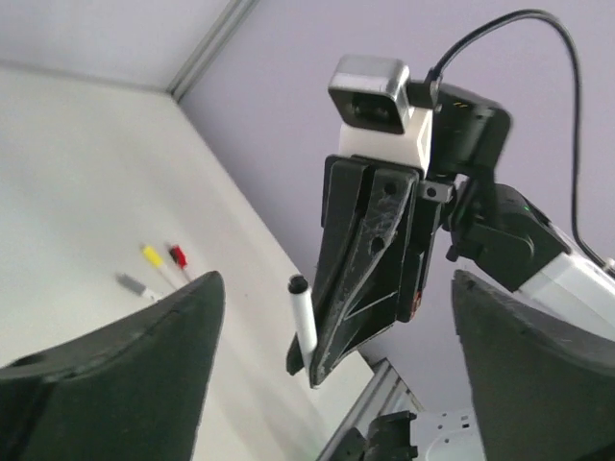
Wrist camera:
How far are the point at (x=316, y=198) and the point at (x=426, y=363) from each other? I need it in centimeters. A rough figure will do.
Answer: 39
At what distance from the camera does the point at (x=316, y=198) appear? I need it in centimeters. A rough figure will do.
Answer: 83
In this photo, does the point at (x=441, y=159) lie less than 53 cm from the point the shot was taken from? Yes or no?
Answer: yes
